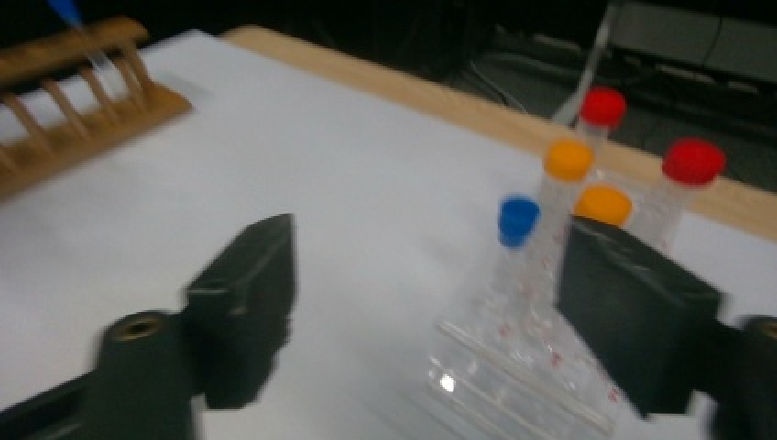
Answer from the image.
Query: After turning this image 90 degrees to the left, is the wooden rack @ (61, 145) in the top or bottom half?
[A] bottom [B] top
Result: A
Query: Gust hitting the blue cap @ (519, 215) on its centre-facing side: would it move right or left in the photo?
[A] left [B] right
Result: B
